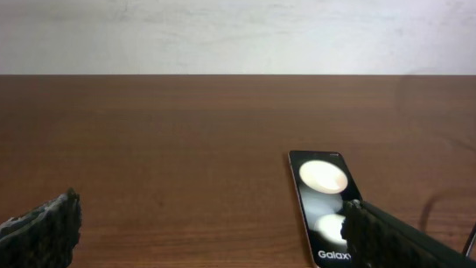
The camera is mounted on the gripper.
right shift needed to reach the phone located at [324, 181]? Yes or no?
yes
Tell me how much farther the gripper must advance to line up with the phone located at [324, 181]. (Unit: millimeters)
196 millimeters
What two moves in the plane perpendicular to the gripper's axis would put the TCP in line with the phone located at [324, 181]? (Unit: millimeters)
right 125 millimeters; down 149 millimeters
